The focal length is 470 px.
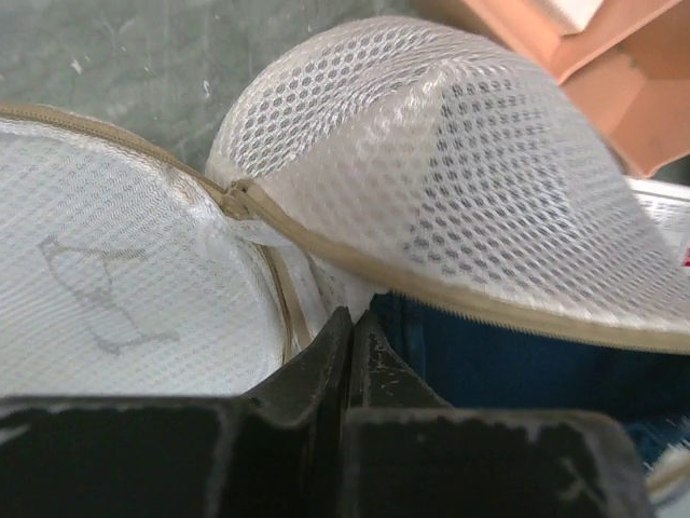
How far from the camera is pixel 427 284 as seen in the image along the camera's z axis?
0.367 ft

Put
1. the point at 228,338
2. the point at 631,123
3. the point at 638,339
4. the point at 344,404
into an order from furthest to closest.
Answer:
the point at 631,123 → the point at 228,338 → the point at 638,339 → the point at 344,404

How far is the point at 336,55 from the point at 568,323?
0.116 m

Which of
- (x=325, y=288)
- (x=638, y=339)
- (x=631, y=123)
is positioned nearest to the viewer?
(x=638, y=339)

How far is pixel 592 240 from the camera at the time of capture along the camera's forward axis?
13.1 centimetres

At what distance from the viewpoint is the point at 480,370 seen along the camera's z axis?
190mm

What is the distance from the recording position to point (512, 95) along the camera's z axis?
13.7 centimetres

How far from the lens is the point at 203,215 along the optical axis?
14.8 centimetres

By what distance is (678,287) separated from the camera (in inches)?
5.48

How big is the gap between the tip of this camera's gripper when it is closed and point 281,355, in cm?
3.6

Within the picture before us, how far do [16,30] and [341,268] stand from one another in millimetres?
155

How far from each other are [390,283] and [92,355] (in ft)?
0.438

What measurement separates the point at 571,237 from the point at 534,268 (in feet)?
0.064

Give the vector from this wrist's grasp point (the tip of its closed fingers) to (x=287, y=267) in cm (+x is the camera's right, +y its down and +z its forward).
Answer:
(-2.2, -1.6, 0.1)

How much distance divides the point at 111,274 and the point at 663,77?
297 millimetres

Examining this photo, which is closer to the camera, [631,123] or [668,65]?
[668,65]

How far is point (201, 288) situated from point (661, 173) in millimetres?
289

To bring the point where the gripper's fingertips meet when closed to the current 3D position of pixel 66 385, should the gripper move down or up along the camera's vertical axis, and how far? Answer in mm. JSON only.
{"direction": "down", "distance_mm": 32}

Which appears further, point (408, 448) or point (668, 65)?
point (668, 65)

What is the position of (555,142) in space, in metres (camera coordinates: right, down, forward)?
(0.066, -0.036, 0.141)

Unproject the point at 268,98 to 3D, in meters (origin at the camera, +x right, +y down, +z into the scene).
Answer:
(-0.025, -0.053, 0.157)

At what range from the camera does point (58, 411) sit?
0.035m

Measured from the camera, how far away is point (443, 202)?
119 millimetres

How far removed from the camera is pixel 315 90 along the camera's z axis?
156mm

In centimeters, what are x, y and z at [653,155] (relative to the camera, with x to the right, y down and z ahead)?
(16.5, -5.5, 23.7)

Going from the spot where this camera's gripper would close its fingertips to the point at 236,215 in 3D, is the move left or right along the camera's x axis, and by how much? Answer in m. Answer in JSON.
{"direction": "left", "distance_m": 0.037}
